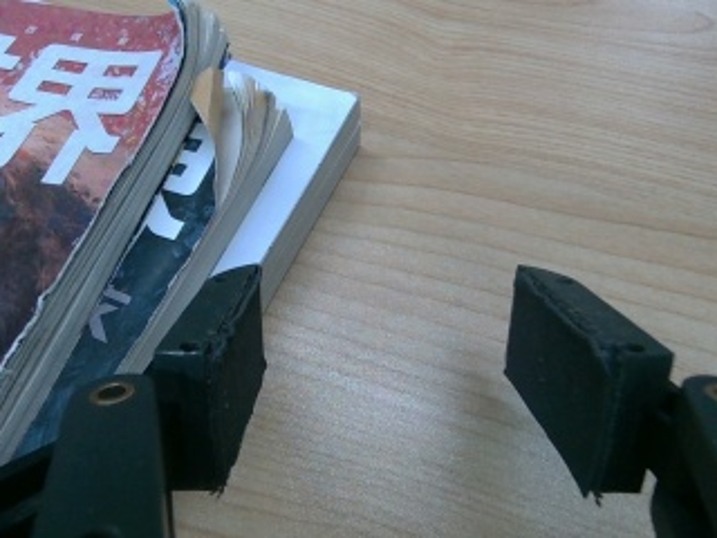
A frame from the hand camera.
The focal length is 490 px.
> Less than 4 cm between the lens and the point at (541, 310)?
No
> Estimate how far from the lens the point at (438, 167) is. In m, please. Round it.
0.15 m
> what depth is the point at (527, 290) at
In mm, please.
91 mm
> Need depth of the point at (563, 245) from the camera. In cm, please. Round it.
14 cm
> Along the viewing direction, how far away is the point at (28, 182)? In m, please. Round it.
0.10 m
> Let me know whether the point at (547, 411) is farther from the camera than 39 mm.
Yes
